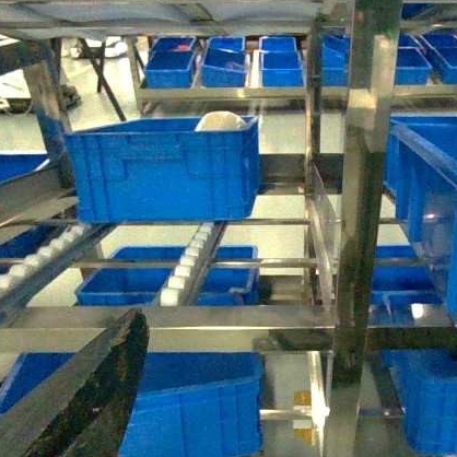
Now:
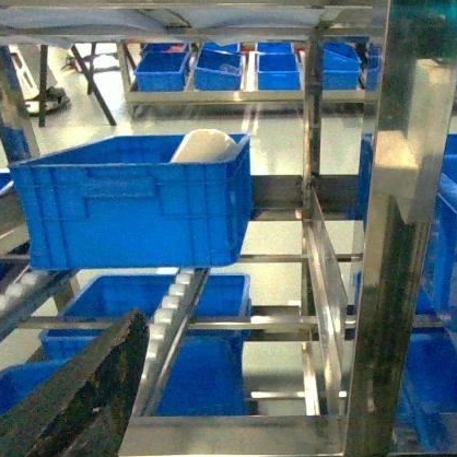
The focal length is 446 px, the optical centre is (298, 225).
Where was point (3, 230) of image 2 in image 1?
[48, 197]
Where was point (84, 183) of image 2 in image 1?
[124, 148]
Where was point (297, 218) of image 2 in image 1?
[300, 192]
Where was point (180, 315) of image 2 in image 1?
[205, 254]
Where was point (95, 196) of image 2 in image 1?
[133, 158]
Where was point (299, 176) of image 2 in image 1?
[301, 155]
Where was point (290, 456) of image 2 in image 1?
[295, 328]
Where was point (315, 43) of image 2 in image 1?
[315, 35]
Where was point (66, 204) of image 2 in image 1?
[109, 167]
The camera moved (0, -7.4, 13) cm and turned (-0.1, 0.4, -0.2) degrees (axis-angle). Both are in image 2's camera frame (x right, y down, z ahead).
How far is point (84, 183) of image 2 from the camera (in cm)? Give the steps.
Match in image 1: (124, 148)
Lens distortion: small
Without the rotation = (124, 148) rotated by (0.1, -0.4, 0.2) degrees = (121, 146)
Parallax in x = 121 − 84 = 37 px
Pixels from centre = 121 − 298 = -177 px
Depth = (focal length × move right − pixels from centre × move ahead) / parallax = (446 × 0 − (-177) × 13) / 37 = (0 − (-2301)) / 37 = 2301 / 37 = 62.2 cm
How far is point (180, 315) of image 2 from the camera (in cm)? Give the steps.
Match in image 1: (205, 254)
Lens distortion: small
Without the rotation = (205, 254) rotated by (0.1, -0.4, 0.2) degrees = (202, 253)
Parallax in y = 253 − 315 = -62 px
Pixels from centre = 253 − 225 = 28 px
Depth = (focal length × move down − pixels from centre × move ahead) / parallax = (446 × (-7.4) − 28 × 13) / (-62) = (-3300.4 − 364) / (-62) = -3664.4 / (-62) = 59.1 cm
